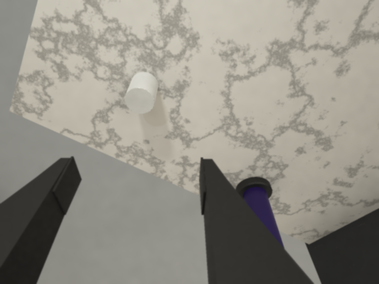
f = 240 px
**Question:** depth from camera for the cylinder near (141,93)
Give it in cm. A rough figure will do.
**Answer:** 38 cm or so.

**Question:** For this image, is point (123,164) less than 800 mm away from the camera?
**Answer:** No.

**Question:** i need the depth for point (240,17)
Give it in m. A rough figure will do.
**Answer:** About 0.37 m from the camera.

